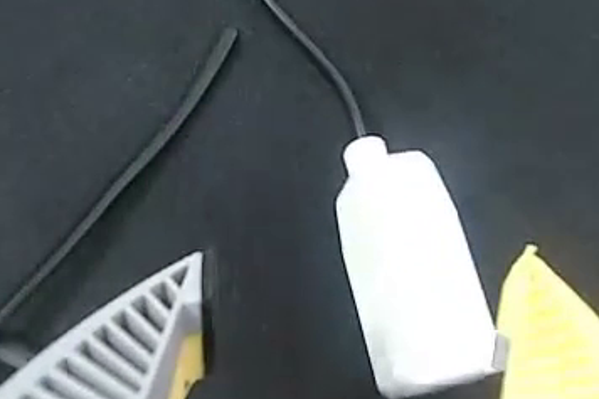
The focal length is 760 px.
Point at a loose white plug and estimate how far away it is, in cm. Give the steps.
Pixel: (409, 270)
Edge pixels: (377, 137), (443, 386)
Size in pixels = √((443 − 377)² + (386 − 137)²) = 258 px
Actual size ≈ 5.7 cm
Depth = focal length × actual size ÷ size in pixels = 760 × 5.7 ÷ 258 = 16.8 cm
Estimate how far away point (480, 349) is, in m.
0.159
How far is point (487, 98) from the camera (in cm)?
20.5
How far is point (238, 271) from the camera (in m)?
0.182
